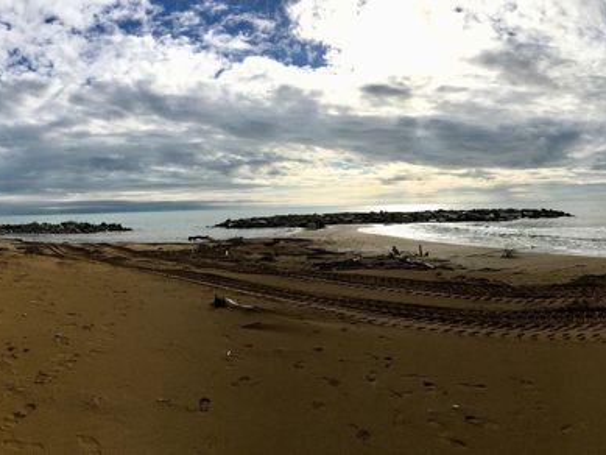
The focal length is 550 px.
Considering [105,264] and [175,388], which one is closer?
[175,388]

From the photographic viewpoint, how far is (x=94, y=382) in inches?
220

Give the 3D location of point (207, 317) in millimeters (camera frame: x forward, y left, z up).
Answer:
(9000, 1570, -1479)

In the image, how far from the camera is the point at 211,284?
533 inches

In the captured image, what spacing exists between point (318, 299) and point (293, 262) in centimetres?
944

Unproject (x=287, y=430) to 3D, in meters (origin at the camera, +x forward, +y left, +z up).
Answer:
(4.74, 0.14, -1.75)

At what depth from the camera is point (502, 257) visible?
64.4 ft

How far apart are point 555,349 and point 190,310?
569cm

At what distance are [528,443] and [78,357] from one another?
189 inches

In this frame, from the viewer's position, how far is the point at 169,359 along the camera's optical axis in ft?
21.5

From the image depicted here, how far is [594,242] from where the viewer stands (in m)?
25.9

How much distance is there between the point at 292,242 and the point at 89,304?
21.3m

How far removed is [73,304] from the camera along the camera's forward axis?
928cm

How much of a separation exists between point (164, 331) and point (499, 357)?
4554 millimetres

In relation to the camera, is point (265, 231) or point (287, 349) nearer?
point (287, 349)

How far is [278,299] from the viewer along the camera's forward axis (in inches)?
442

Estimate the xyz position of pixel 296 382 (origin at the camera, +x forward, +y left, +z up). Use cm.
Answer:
(586, 7, -165)

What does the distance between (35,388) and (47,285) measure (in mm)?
6428

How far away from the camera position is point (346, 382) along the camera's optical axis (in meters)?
5.84

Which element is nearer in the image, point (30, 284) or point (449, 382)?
point (449, 382)

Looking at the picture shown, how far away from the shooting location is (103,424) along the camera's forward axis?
4.65m

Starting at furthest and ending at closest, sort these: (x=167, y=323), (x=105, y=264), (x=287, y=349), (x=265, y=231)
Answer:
(x=265, y=231), (x=105, y=264), (x=167, y=323), (x=287, y=349)

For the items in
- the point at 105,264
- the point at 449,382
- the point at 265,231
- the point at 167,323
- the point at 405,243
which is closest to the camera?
the point at 449,382
